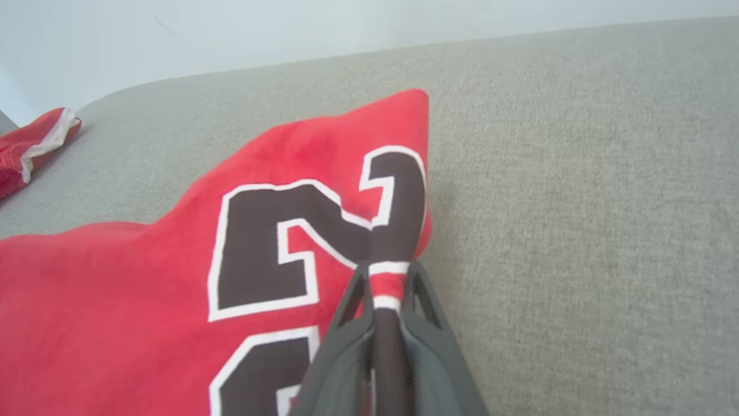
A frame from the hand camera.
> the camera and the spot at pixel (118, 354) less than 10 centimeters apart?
no
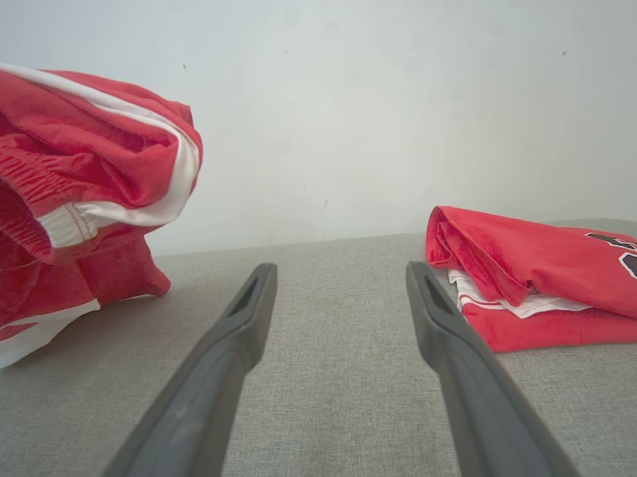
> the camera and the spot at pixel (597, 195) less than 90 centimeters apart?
yes
